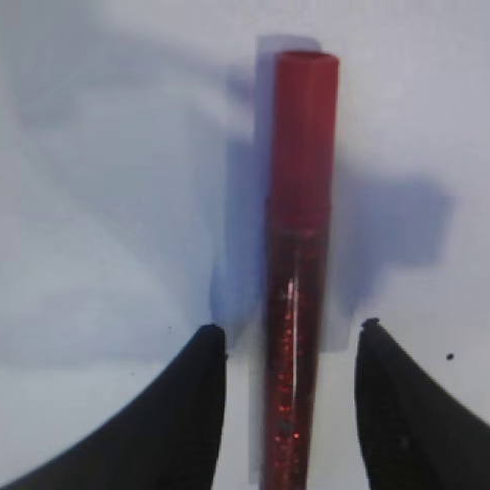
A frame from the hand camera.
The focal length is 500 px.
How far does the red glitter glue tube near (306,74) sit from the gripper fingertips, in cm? 6.8 centimetres.
